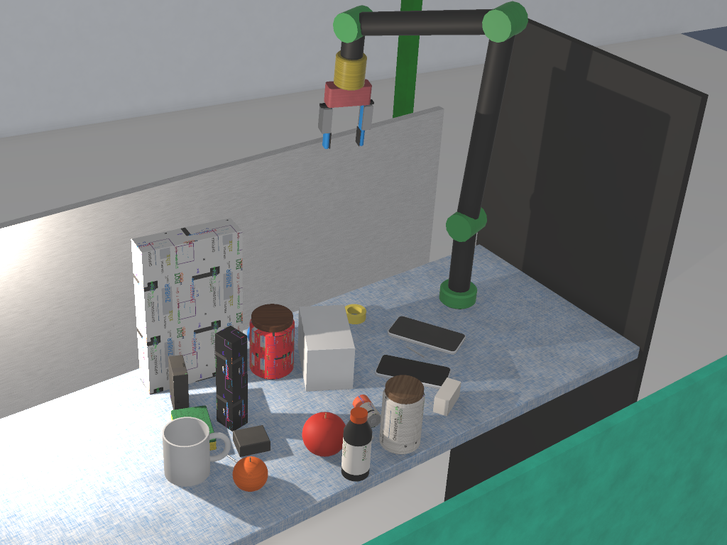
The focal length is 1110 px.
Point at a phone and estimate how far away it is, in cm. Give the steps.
Position in the image: (413, 368)
Edges: (378, 364), (446, 378)
Size in the image = sqrt((446 - 378)^2 + (378 - 364)^2) = 69 px
Actual size ≈ 14.0 cm
Depth = focal length * actual size / size in the image = 1110 * 14.0 / 69 = 225.2 cm
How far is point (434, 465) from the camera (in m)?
3.302
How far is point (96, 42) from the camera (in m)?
5.001
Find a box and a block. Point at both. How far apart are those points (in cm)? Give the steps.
Box: at (326, 348), depth ≈ 211.8 cm
Block: at (251, 441), depth ≈ 199.2 cm
Offset across the image ≈ 20.4 cm
Depth offset = 211.8 - 199.2 = 12.6 cm
Straight-line distance = sqrt(offset across the image^2 + depth offset^2) = sqrt(20.4^2 + 12.6^2) = 24.0 cm
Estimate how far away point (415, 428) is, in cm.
199.3
